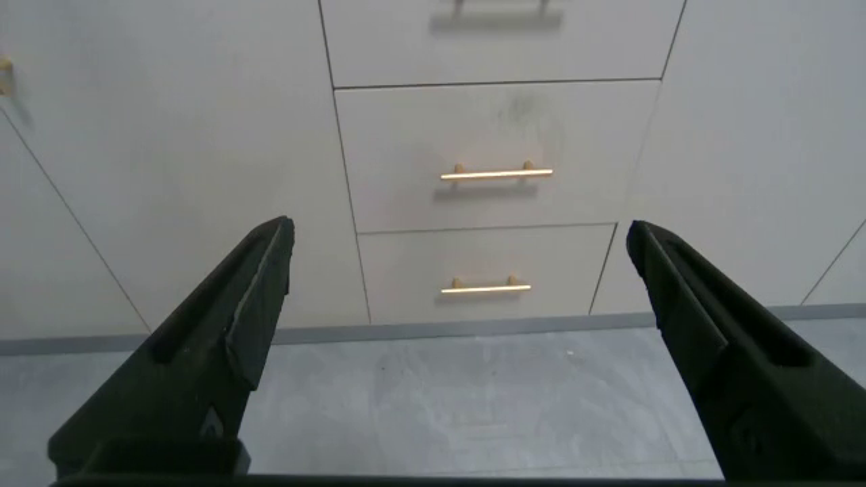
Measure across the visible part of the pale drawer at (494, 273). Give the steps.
Physical size ≈ 41.8 cm
Edges: (366, 280), (601, 268)
Size in pixels = √((601 − 366)² + (280 − 268)²) = 235 px
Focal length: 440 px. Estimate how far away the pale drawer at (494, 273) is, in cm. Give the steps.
Depth = focal length × physical size / size in pixels = 440 × 41.8 / 235 = 78.3 cm
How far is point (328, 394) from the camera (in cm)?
80.1
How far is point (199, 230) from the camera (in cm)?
69.3
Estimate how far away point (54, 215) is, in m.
0.662
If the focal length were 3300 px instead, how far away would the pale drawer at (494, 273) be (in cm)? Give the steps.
Depth = focal length × physical size / size in pixels = 3300 × 41.8 / 235 = 587.0 cm
